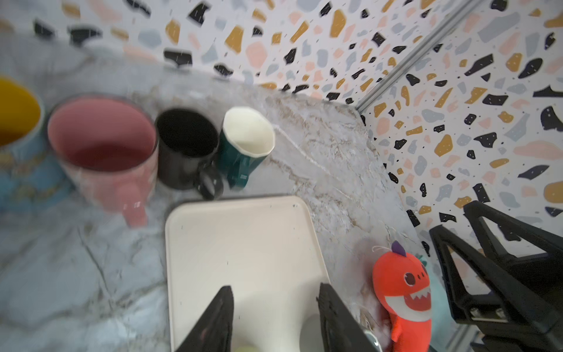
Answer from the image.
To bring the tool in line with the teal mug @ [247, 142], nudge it left.
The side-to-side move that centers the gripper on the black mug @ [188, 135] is 13.6 cm to the left.
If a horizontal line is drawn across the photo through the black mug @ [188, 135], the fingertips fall below it.
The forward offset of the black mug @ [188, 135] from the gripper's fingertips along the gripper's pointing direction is 25.0 cm.
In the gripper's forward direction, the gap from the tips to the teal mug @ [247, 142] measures 28.2 cm.
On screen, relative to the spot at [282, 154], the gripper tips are lower.
